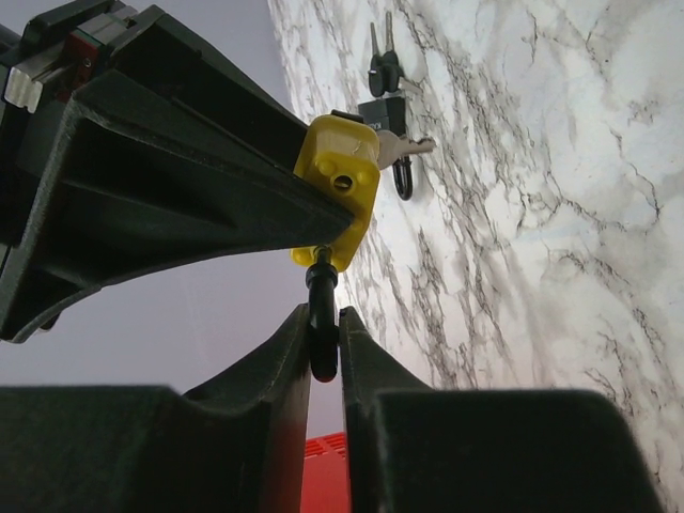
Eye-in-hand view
What's the z-distance of point (262, 354) from the camera, in inches?

3.9 in

What's the z-distance of point (383, 218) from the camera, in inches?

19.9 in

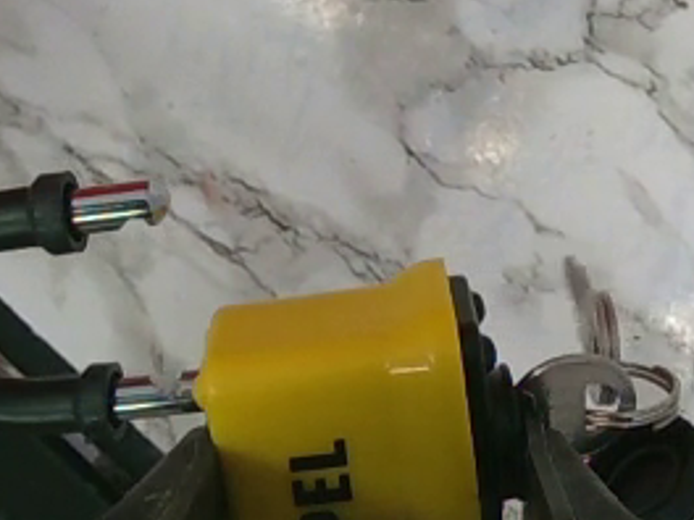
What's the z-distance of point (448, 329) from the camera, in inches?

5.0 in

What's the z-distance of point (448, 513) from the camera, in inches?

5.2 in

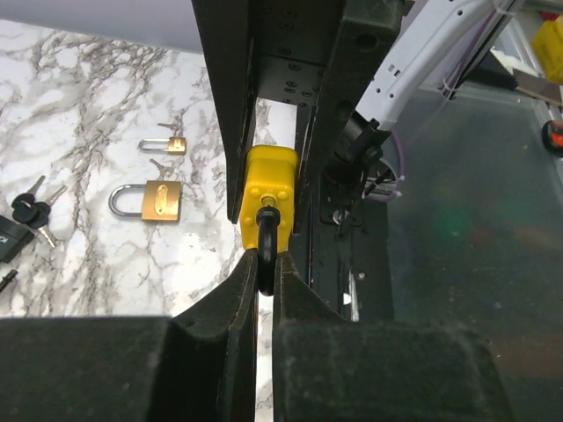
What's the z-distance of point (25, 114) from the camera, in inches?

21.9 in

What's the z-distance of point (419, 82) from the camera, in inches?

17.1 in

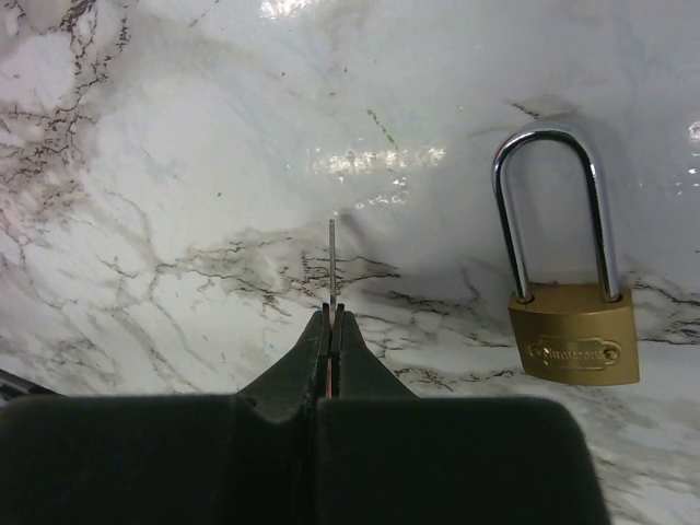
What's the z-distance of point (642, 16) from the camera, in inches?

3.2 in

What's the z-distance of point (311, 67) from the camera, in inches?

4.6 in

